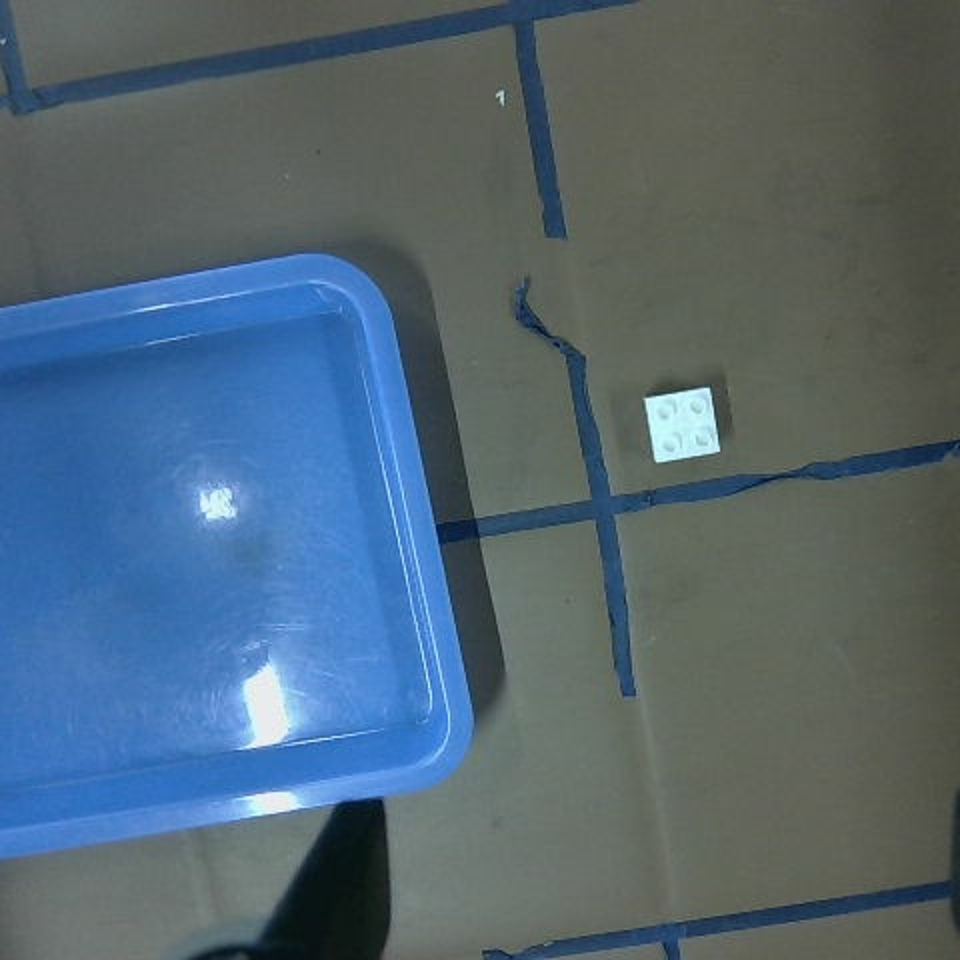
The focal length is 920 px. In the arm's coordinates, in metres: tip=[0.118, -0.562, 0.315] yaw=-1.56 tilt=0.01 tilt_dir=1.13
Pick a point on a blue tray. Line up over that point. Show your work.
Blue tray: at (203, 625)
Going straight down, the gripper lands at: (625, 537)
Error right in the image ≈ -0.219 m
Error up in the image ≈ -0.044 m
Image right, in the arm's axes = (cos(yaw), sin(yaw)) = (cos(-1.56), sin(-1.56)) = (0.011, -1.000)
Image up, in the arm's axes = (-sin(yaw), cos(yaw)) = (1.000, 0.011)
Move = error right * image right + error up * image up = -0.219 * (0.011, -1.000) + (-0.044) * (1.000, 0.011) = (-0.046, 0.219) m
Target = tip + move = (0.118, -0.562) + (-0.046, 0.219) = (0.072, -0.343) m
Distance to move = sqrt((-0.046)^2 + 0.219^2) = 0.224 m
Lined up before the move (within 0.02 m)? 0.224 >= 0.02, so no
